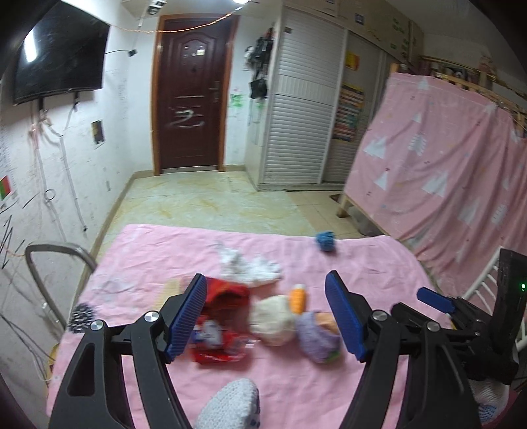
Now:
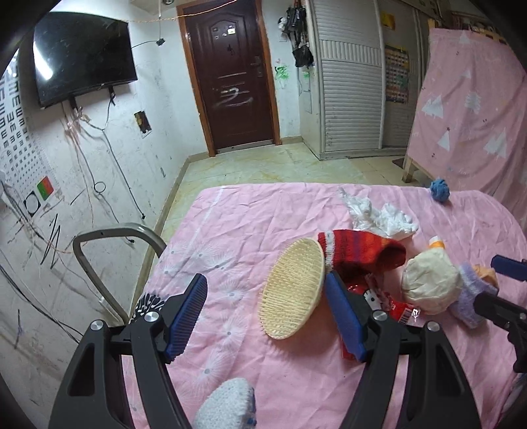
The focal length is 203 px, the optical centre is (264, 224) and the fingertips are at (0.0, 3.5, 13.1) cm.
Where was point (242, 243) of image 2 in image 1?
[144, 275]
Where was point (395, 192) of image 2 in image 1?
[278, 242]
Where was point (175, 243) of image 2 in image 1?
[101, 268]
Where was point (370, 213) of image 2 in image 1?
[235, 263]
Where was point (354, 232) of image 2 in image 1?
[207, 279]
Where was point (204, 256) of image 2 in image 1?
[119, 281]
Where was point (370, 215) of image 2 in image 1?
[235, 264]
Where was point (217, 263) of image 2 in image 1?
[126, 287]
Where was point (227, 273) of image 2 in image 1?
[131, 295]
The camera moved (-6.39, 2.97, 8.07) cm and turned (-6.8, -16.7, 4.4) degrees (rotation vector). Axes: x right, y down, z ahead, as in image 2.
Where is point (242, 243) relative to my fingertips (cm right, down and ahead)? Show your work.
Match in image 1: (144, 275)
Lens distortion: too large to triangulate
Depth ≈ 20.7 cm
Right of the camera = (x − centre x) × depth / focal length = (242 − 264) × 20.7 / 203 = -2.2 cm
Down from the camera = (y − centre y) × depth / focal length = (243 − 224) × 20.7 / 203 = 1.9 cm
From the fingertips = (right, down, depth) − fingertips = (-2.2, 1.9, 20.7) − (0.0, 3.5, 13.1) = (-2.2, -1.6, 7.6) cm
Between the fingers? no
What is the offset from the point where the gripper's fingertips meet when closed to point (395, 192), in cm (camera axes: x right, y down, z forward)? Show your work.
Match in image 1: (278, 242)
Lens distortion: too large to triangulate
Depth ≈ 24.2 cm
Right of the camera ≈ 18.6 cm
Down from the camera ≈ -4.6 cm
From the fingertips = (right, down, depth) − fingertips = (18.6, -4.6, 24.2) − (0.0, 3.5, 13.1) = (18.6, -8.1, 11.1) cm
Between the fingers? no
